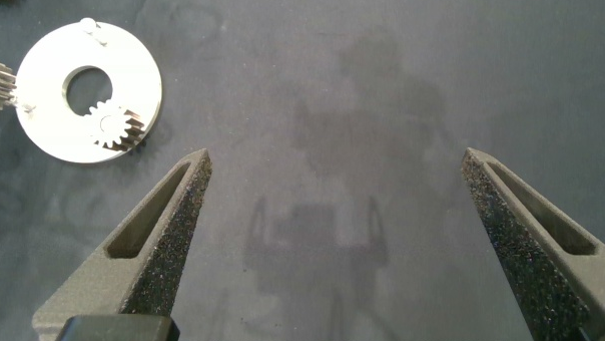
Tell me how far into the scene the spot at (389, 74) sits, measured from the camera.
319 mm
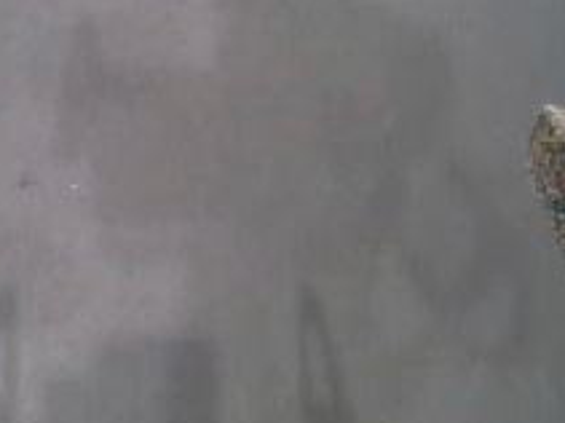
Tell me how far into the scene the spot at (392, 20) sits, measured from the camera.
326 mm
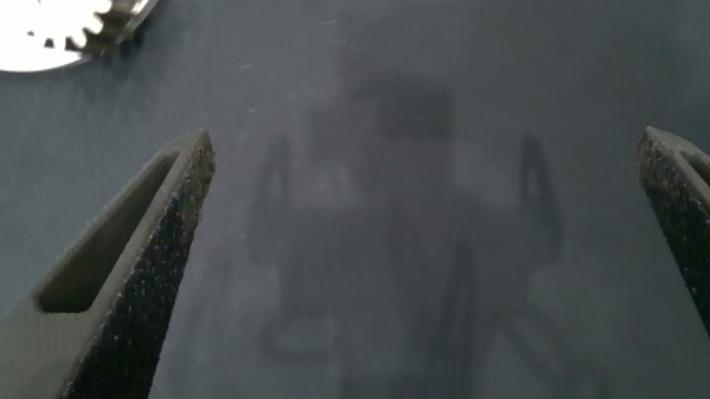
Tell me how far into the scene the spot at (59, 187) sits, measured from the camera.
247 mm
